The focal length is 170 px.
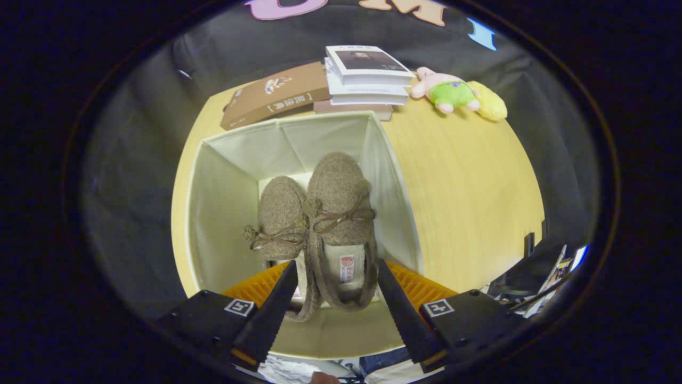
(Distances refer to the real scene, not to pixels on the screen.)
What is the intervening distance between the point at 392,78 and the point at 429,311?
0.432m

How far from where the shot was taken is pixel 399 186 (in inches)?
5.20

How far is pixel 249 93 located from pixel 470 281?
29.42 inches

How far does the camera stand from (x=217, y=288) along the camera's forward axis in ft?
0.424

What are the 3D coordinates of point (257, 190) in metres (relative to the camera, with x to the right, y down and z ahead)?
(-0.159, -0.017, 0.290)

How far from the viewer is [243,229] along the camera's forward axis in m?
0.224

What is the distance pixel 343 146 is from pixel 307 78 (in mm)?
275

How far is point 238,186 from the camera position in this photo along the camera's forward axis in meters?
0.230

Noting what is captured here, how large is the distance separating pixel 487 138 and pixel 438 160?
0.250 metres

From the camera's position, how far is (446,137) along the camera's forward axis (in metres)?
0.354

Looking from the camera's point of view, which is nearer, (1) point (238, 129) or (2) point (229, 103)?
(1) point (238, 129)

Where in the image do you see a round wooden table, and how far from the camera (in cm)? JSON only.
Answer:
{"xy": [468, 192], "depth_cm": 31.4}

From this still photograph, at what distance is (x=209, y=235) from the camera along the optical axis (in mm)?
149

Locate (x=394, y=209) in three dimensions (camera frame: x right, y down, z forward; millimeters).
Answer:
(44, 11, 149)

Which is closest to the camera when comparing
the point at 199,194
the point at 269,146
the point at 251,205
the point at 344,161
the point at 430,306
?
the point at 430,306

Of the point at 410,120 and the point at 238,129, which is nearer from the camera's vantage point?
the point at 238,129

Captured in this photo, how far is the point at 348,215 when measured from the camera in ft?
0.643

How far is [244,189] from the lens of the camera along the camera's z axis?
0.245 metres
